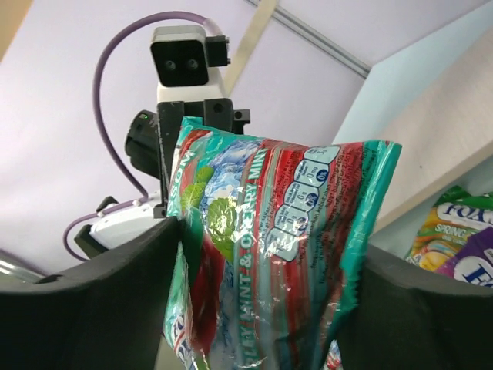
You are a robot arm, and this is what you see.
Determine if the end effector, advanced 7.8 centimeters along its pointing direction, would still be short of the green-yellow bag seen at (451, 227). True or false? true
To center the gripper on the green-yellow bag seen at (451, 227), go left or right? right
